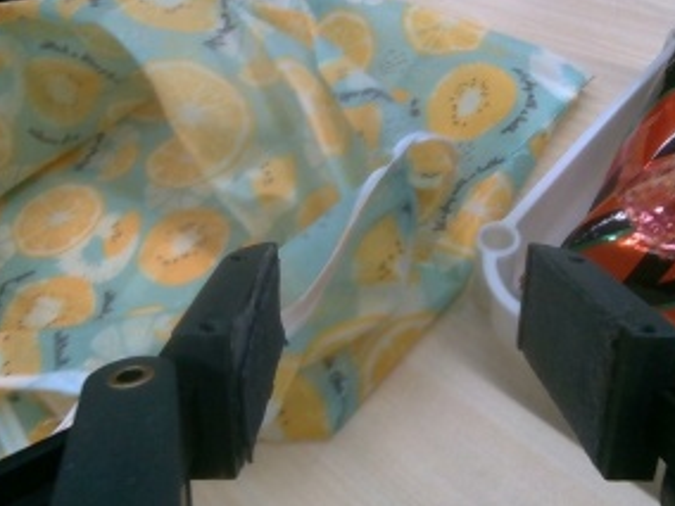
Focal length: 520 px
Depth order question: does the surface at [657, 364] come after the surface at [500, 445] going away from the camera?
1) Yes 2) No
Answer: 2
Depth order question: does the surface at [400, 343] come after the surface at [150, 281] going away from the camera?
1) Yes 2) No
Answer: 2
Depth order question: does the surface at [369, 98] come after the surface at [417, 24] going away from the camera?
1) No 2) Yes
Answer: 1
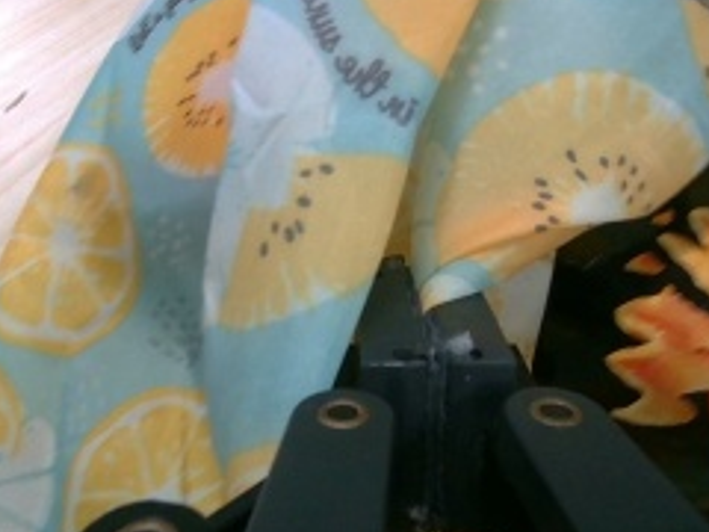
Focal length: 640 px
Depth order question: does the surface at [51, 193] come after the surface at [293, 305] going away from the camera?
1) Yes 2) No
Answer: 1
Depth order question: does the surface at [311, 311] come after the surface at [677, 122] going away from the camera?
1) No 2) Yes
Answer: 1
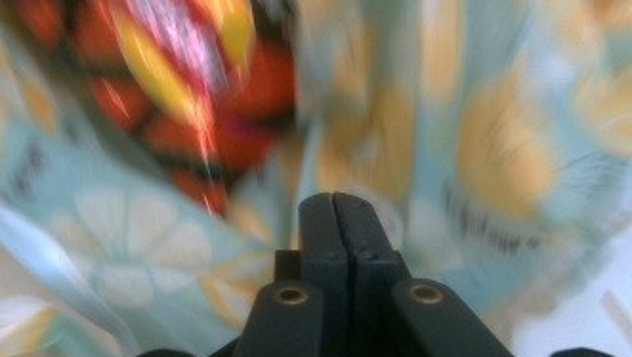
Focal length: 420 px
Depth order question: does the surface at [359, 218] come after the surface at [577, 306] going away from the camera?
1) Yes 2) No
Answer: 2
Depth order question: does the surface at [275, 310] come after the surface at [600, 325] going away from the camera?
1) Yes 2) No
Answer: 2
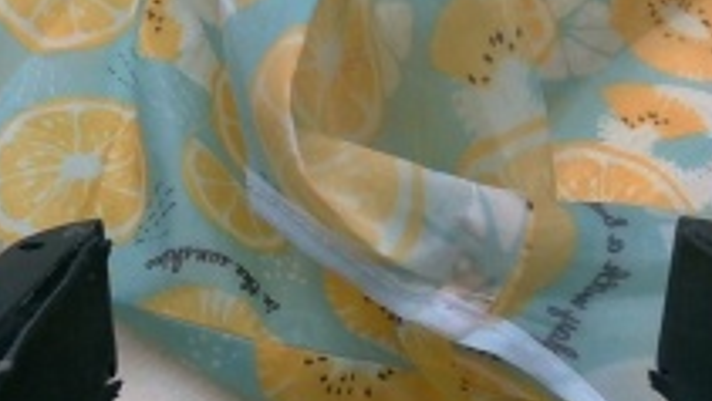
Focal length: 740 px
Depth order question: does the surface at [197, 395] come after the surface at [382, 230] going away from the camera?
1) Yes 2) No
Answer: 1
Depth order question: does the surface at [443, 395] come after the surface at [35, 82] going away from the camera?
1) No 2) Yes
Answer: 1
